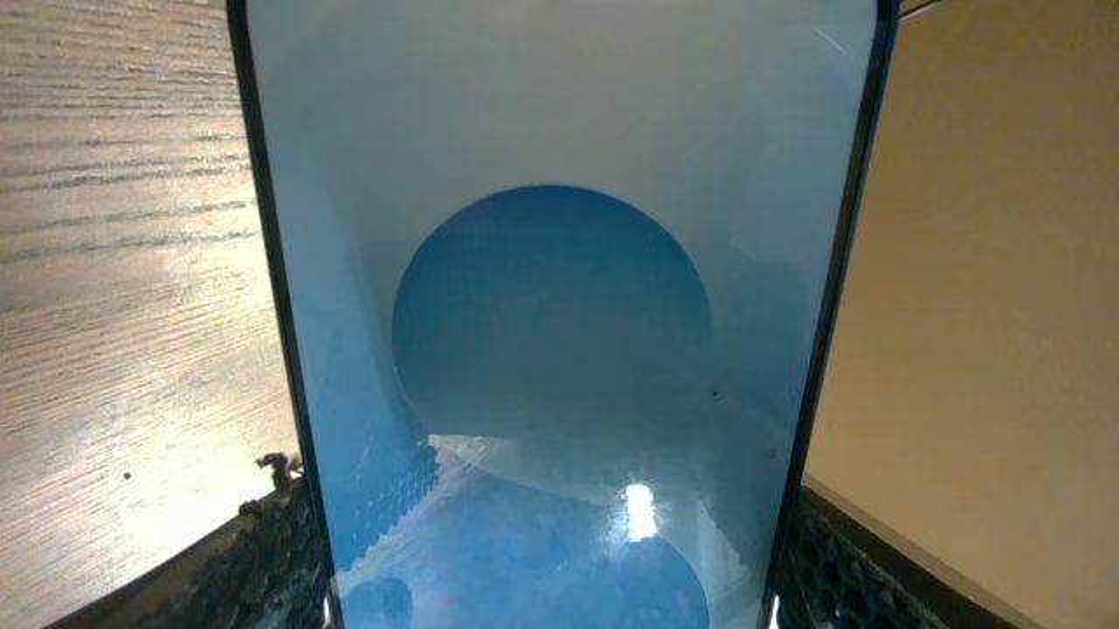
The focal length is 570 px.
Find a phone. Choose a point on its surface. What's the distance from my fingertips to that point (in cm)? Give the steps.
Where the fingertips would meet: at (556, 516), depth ~ 9.5 cm
Phone: at (556, 172), depth ~ 7.5 cm
Ahead = object depth - fingertip depth = 7.5 - 9.5 = -2.0 cm
Right of the fingertips ~ 0.0 cm
Down from the fingertips ~ -5.3 cm
Distance = sqrt(ahead**2 + right**2 + down**2) = sqrt((-2.0)**2 + 0.0**2 + (-5.3)**2) = 5.7 cm
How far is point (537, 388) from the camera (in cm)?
8.4
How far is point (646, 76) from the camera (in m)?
0.070
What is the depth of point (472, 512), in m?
0.090
